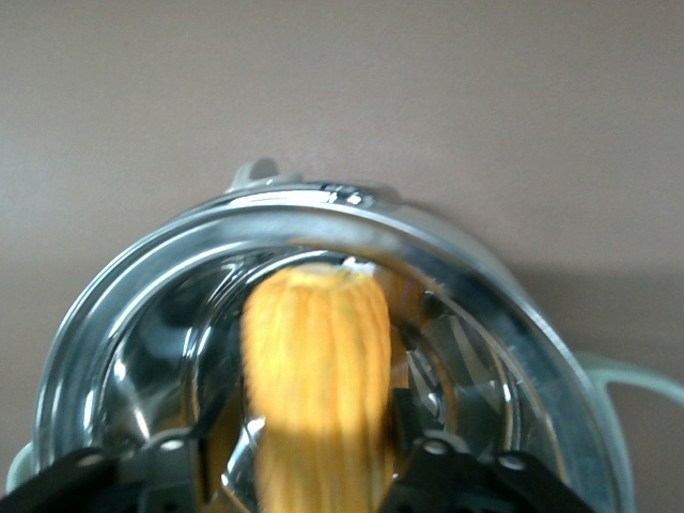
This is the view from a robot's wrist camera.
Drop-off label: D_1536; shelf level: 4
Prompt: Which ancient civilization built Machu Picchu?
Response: Machu Picchu was built by the Inca.

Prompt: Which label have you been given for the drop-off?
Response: The drop-off label is D_1536.

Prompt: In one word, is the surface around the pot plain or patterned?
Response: Plain

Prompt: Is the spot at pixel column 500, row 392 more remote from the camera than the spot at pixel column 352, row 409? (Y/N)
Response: Y

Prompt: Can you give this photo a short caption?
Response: Gripper holding corn over shiny metal cookware

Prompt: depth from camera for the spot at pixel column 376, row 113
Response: ~267 millimetres

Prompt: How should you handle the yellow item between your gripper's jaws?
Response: Grip it gently but firmly so that it doesn't get crushed or slip out.

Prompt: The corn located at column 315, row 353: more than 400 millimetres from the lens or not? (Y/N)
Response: N

